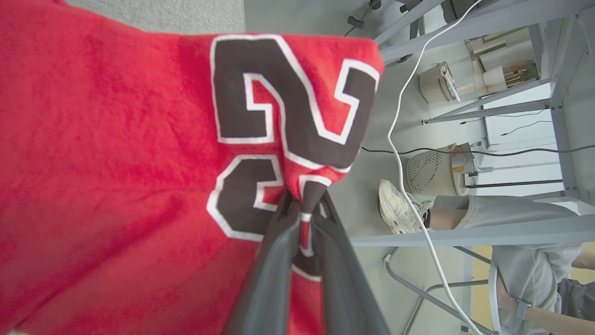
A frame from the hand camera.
what depth is pixel (335, 24) at
(in cm) No need to be exact. Leave out the unit.
119
